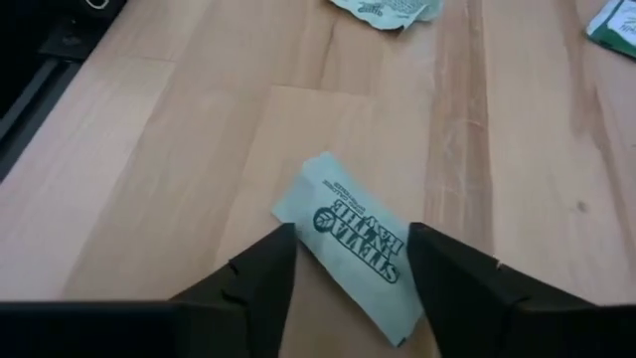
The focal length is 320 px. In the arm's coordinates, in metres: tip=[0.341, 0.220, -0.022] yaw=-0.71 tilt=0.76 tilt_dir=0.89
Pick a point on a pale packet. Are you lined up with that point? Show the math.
Pale packet: at (358, 244)
Going straight down, the gripper lands at: (351, 234)
Error right in the image ~ 0.001 m
Error up in the image ~ -0.006 m
Image right, in the arm's axes = (cos(yaw), sin(yaw)) = (cos(-0.71), sin(-0.71)) = (0.758, -0.652)
Image up, in the arm's axes = (-sin(yaw), cos(yaw)) = (0.652, 0.758)
Move = error right * image right + error up * image up = 0.001 * (0.758, -0.652) + (-0.006) * (0.652, 0.758) = (-0.003, -0.005) m
Target = tip + move = (0.341, 0.220) + (-0.003, -0.005) = (0.338, 0.215) m
Distance to move = sqrt((-0.003)**2 + (-0.005)**2) = 0.006 m
Lined up (within 0.02 m)? 0.006 < 0.02, so yes
